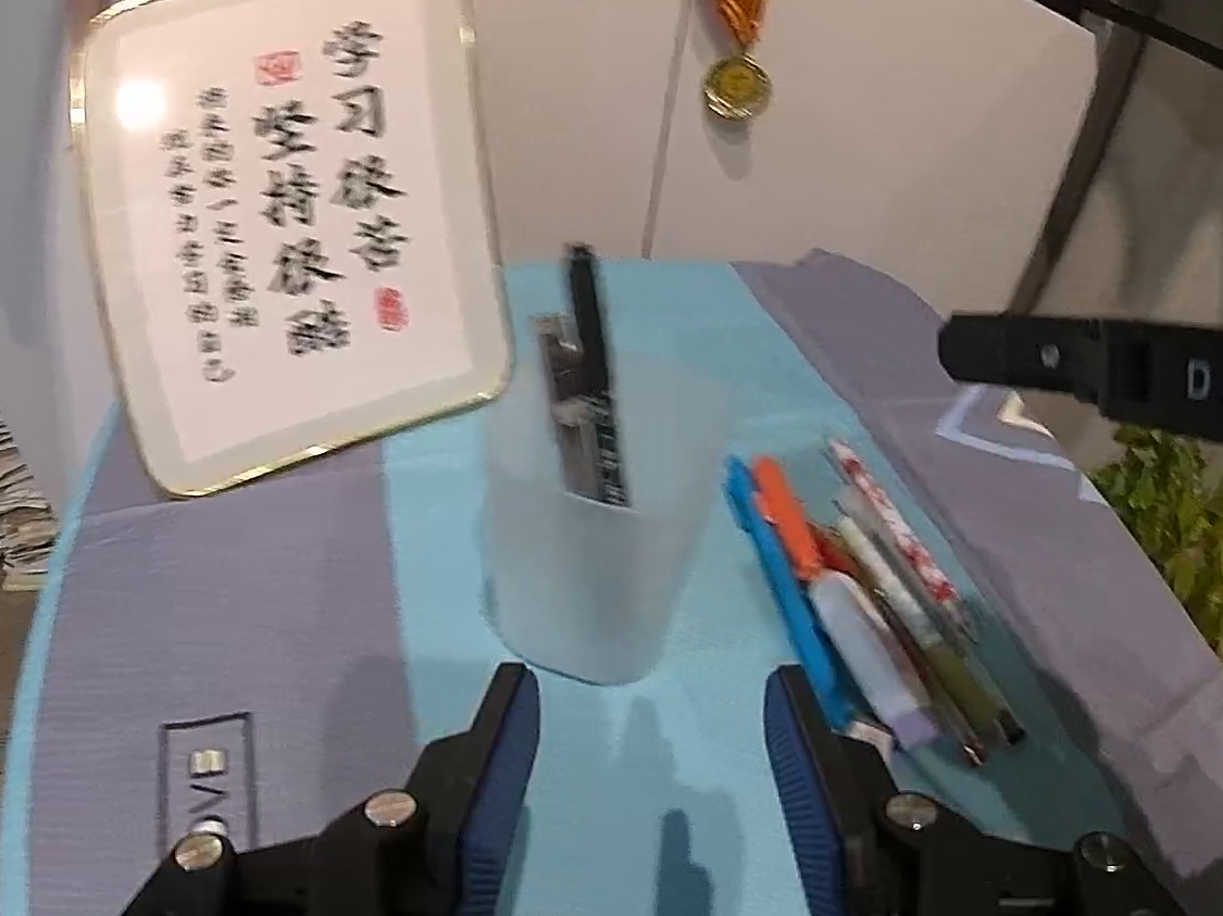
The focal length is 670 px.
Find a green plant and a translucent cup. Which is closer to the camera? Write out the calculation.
Green plant: at (1200, 546), depth ≈ 52.7 cm
Translucent cup: at (597, 546), depth ≈ 17.6 cm
Depths: 17.6 < 52.7
Closer to the camera: translucent cup
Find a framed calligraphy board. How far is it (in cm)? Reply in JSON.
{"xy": [287, 220], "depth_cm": 24.1}
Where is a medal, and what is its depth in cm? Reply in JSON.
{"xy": [736, 84], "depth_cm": 52.6}
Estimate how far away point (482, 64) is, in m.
0.471
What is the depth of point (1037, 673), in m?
0.261
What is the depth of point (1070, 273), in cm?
78.3
